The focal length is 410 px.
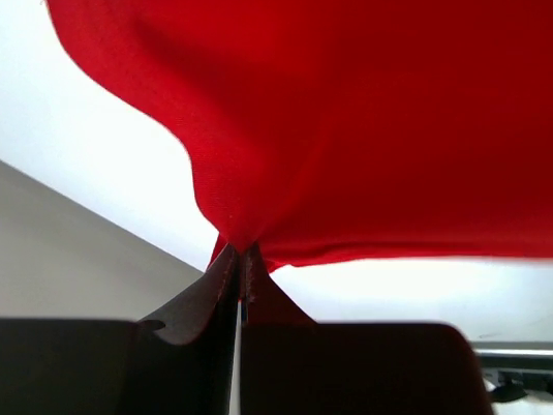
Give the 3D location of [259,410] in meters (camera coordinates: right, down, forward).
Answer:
(-0.001, 0.015, 0.030)

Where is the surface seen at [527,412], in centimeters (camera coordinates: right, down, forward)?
(24.2, 19.7, 40.3)

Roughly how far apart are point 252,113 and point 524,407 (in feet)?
1.348

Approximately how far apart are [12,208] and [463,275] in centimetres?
32.3

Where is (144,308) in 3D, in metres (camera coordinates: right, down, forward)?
(-0.119, 0.091, 0.360)

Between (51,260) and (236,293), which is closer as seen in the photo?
(236,293)

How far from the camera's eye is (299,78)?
14.0 cm

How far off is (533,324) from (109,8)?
290mm

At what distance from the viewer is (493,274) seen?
0.728 feet

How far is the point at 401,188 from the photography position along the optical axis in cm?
16.4

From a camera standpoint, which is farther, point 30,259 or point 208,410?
point 30,259

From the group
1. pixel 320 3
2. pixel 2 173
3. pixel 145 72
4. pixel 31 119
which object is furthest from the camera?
pixel 2 173

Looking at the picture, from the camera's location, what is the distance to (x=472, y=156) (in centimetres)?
15.1

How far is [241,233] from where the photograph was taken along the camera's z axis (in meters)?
0.157

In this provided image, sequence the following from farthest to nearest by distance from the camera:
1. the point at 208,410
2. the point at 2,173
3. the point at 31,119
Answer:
the point at 2,173
the point at 31,119
the point at 208,410

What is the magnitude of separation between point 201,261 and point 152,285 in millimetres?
73

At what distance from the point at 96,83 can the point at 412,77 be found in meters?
0.127

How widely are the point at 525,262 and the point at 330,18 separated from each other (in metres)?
0.157

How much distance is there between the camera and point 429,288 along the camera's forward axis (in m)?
0.257

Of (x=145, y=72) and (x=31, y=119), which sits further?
(x=31, y=119)

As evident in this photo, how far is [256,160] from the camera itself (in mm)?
163

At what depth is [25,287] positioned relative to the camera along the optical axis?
30.2 centimetres

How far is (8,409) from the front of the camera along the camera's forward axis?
1.15 inches
